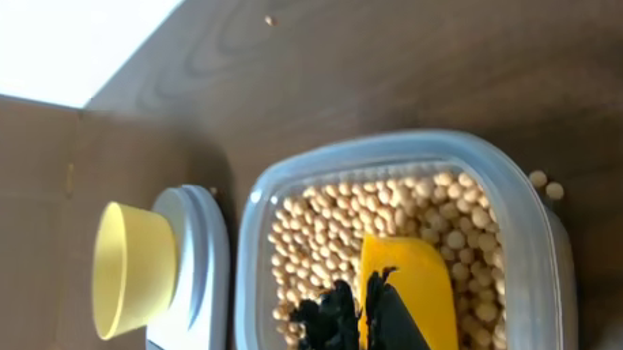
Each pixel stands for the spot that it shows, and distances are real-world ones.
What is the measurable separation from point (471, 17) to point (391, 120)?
0.072 metres

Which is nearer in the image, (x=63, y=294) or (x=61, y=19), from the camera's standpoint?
(x=61, y=19)

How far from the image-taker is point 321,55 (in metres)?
0.325

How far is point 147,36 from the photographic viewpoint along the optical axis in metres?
0.719

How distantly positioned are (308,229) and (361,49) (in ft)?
0.440

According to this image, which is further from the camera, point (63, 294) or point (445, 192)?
point (63, 294)

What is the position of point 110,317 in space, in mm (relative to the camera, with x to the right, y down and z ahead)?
(-185, 133, 428)

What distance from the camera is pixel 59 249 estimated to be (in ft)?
3.552

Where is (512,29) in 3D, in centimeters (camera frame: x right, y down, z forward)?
(9.6, -6.9, 20.1)

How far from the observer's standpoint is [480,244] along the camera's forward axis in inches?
5.84

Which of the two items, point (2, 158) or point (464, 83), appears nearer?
point (464, 83)

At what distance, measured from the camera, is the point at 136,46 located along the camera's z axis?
2.506 feet

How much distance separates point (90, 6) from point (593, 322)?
2.274 ft

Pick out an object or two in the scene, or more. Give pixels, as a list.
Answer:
- yellow scoop (421, 292)
- clear tub (536, 237)

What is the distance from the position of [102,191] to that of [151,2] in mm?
386

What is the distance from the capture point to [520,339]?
11.5 centimetres

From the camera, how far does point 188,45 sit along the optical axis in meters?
0.560

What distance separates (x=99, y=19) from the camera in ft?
2.209
